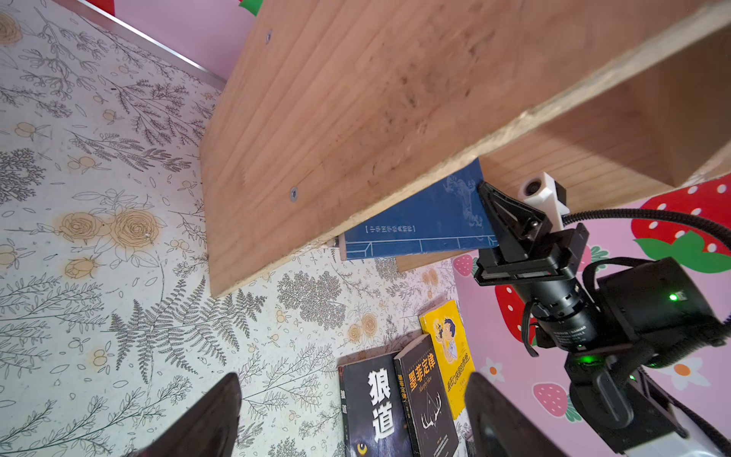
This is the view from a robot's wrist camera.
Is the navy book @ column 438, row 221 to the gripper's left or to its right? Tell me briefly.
It's right for the navy book @ column 438, row 221.

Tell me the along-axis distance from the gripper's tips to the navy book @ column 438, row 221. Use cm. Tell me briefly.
13.6cm forward.

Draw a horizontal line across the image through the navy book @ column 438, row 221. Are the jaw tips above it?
No.

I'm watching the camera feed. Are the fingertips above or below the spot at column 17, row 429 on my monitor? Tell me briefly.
In the 2D image, the fingertips are above the spot at column 17, row 429.

